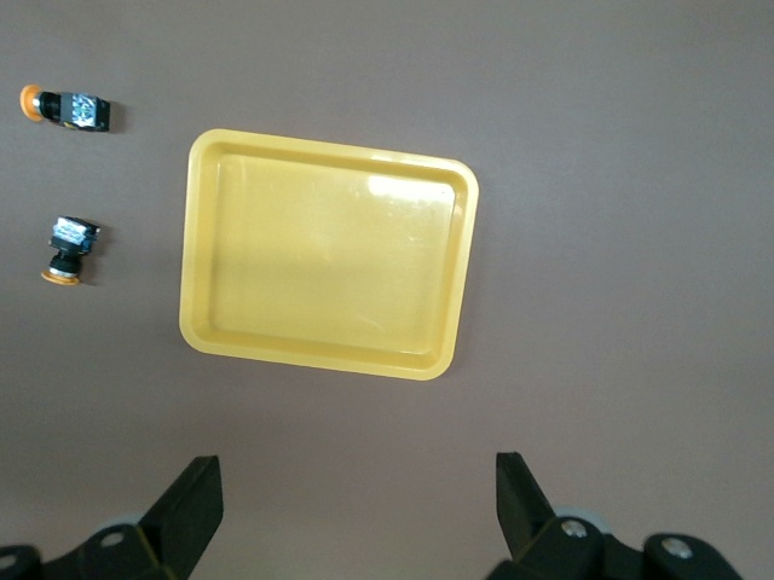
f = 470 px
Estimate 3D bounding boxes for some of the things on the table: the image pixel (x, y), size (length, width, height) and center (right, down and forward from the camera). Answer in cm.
yellow plastic tray: [313, 254], [32.9, 26.1, 2.9], [-7.3, -3.8, 56.0] cm

